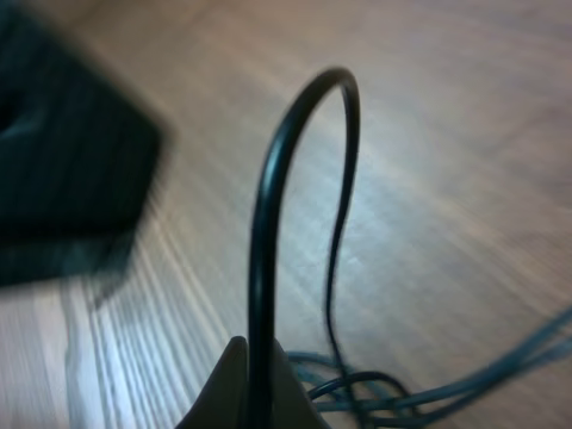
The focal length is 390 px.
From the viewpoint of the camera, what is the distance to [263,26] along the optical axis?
375 mm

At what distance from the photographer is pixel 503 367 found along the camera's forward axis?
0.593ft

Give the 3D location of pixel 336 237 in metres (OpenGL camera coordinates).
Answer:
(0.030, -0.014, -0.239)

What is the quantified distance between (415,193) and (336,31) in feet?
0.581

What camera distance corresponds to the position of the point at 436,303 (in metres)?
0.203

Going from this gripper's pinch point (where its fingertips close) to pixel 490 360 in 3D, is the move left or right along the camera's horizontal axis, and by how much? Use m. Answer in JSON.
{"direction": "right", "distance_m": 0.101}

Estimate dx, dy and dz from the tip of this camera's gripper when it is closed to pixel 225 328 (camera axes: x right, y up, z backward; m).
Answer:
(-0.029, -0.035, -0.140)

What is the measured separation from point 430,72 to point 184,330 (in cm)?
24.3

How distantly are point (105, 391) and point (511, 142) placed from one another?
0.961 ft

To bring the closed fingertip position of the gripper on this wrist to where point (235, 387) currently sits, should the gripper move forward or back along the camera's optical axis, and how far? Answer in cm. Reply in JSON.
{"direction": "back", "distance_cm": 2.8}

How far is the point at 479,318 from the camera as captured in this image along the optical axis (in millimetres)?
193

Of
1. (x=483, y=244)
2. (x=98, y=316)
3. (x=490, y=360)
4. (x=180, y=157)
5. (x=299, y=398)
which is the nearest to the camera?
(x=299, y=398)

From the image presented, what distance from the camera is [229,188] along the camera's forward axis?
11.37 inches

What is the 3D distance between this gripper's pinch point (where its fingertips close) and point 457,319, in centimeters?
13.8

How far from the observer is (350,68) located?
0.306m

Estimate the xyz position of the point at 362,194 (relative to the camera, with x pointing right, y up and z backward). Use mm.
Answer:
(48, 12, -248)

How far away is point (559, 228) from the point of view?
0.201 meters

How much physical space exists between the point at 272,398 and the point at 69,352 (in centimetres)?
26.4

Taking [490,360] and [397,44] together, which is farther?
[397,44]

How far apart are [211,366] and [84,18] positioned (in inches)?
22.46

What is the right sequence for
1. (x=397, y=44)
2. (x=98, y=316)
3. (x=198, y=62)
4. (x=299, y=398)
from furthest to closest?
(x=198, y=62) → (x=397, y=44) → (x=98, y=316) → (x=299, y=398)

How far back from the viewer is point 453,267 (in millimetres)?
209

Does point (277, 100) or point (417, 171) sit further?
point (277, 100)

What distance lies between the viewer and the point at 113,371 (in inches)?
9.72

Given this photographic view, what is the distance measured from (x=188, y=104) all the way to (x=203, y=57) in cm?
6.4

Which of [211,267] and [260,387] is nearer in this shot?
[260,387]

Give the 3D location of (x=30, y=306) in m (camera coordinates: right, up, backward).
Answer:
(-0.212, -0.077, -0.303)
